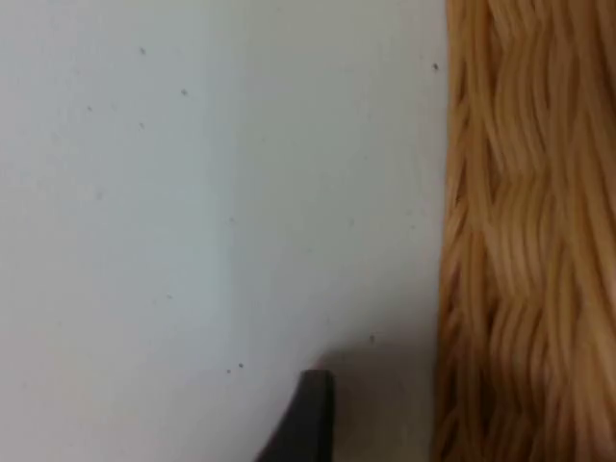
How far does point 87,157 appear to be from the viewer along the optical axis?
0.355ft

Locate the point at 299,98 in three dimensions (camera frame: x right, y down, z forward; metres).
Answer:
(-0.002, -0.029, 0.119)

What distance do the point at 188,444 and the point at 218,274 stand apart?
35 mm

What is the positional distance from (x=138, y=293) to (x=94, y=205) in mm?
18

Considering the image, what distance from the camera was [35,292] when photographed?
10.6cm

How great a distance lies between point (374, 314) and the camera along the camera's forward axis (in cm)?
12.4

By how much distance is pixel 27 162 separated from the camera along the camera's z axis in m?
0.10

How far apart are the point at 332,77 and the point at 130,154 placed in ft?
0.14

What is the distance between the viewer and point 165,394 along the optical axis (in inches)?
4.56

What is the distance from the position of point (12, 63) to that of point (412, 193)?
0.263 ft

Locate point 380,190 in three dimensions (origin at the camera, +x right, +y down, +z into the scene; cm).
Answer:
(1.5, -1.1, 12.4)

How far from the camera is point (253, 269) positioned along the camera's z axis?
119mm

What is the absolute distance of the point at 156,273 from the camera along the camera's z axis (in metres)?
0.11

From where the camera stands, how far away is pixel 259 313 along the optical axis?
0.12m

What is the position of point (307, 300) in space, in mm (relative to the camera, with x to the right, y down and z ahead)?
(-1, 12, 121)

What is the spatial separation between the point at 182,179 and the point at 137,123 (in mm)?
13

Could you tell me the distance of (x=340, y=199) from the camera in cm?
12.1
